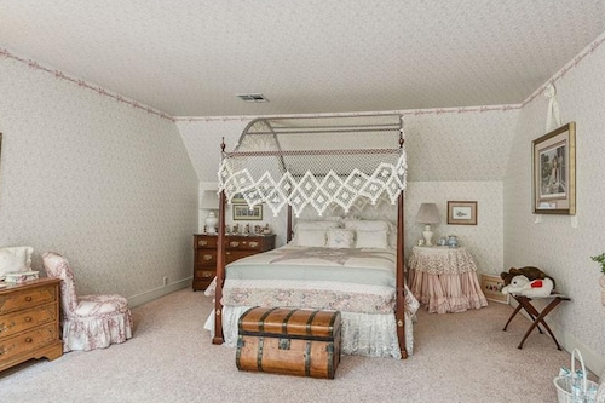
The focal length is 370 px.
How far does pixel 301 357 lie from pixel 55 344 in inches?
87.3

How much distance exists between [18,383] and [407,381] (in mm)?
2959

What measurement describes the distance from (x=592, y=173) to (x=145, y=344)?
426 cm

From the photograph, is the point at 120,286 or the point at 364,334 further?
the point at 120,286

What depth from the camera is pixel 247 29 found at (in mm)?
2923

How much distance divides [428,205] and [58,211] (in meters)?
4.56

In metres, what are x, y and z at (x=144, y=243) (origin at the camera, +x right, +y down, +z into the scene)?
(-2.15, 0.58, 5.30)

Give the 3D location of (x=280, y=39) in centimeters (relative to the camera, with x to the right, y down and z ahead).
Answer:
(-17, -132, 306)

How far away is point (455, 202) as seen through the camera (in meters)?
5.64

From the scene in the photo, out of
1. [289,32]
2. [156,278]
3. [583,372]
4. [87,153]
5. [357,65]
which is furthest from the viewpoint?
[156,278]

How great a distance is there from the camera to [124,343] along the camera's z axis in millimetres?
3773

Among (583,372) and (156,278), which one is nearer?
(583,372)

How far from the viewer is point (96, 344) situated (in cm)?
361

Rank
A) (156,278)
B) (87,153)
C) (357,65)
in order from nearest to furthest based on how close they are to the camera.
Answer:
(357,65) < (87,153) < (156,278)

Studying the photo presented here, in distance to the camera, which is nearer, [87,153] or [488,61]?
[488,61]

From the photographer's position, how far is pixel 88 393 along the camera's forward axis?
279cm

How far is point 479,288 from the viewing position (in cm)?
494

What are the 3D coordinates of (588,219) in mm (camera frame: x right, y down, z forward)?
(2351, 150, 2878)

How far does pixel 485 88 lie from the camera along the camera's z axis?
4.02 metres

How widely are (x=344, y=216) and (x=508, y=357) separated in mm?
2990

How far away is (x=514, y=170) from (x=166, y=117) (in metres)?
5.00

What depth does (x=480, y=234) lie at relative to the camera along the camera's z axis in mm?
5551

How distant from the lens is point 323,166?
5159 millimetres
